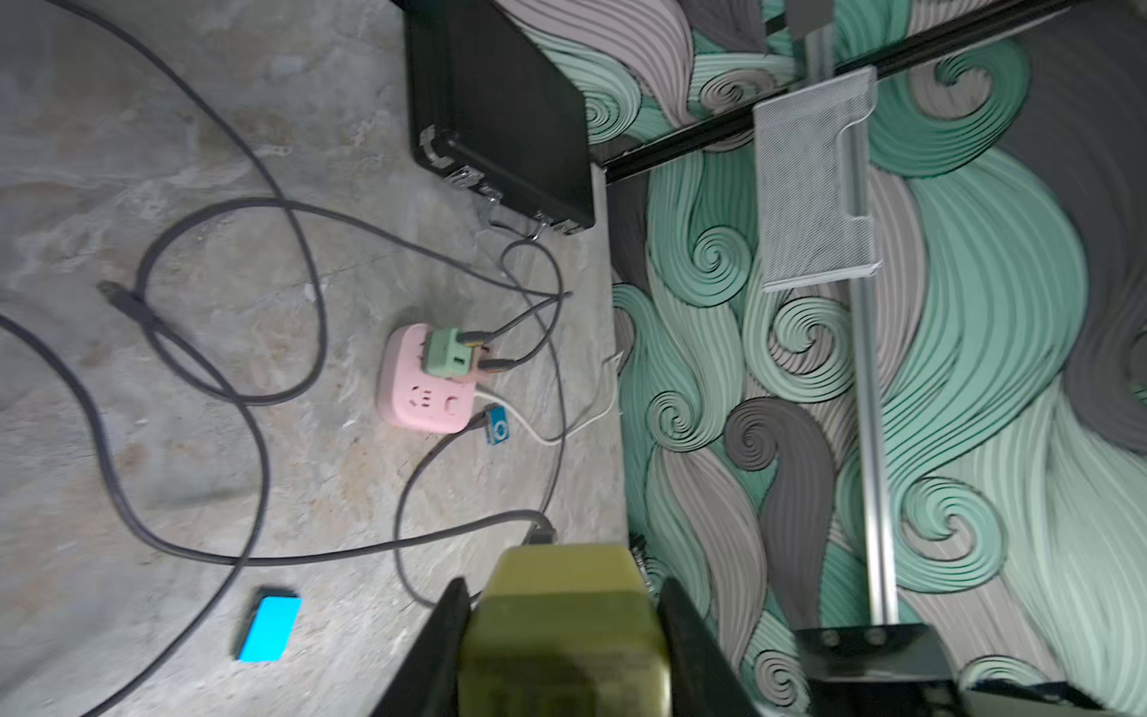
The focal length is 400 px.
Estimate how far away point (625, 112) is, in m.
0.720
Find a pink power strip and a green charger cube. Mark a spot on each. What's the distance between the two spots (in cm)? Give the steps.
Pink power strip: pixel (424, 401), depth ≈ 39.7 cm
Green charger cube: pixel (448, 357), depth ≈ 37.1 cm
Difference across the image ≈ 5.1 cm
Depth difference = 39.7 - 37.1 = 2.6 cm
Distance = √(difference across the image² + depth difference²) = √(5.1² + 2.6²) = 5.7 cm
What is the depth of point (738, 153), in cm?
73.6
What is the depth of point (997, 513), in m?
0.553
